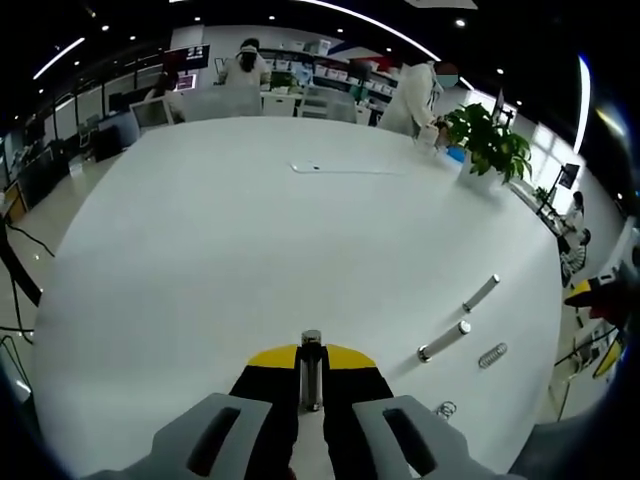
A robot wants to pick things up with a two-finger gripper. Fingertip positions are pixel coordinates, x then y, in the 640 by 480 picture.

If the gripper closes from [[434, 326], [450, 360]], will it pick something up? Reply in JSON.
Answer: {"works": true}

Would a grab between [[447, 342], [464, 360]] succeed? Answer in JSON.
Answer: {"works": false, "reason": "finger_hits_object"}

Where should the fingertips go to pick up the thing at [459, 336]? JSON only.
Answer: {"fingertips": [[426, 333], [456, 352]]}

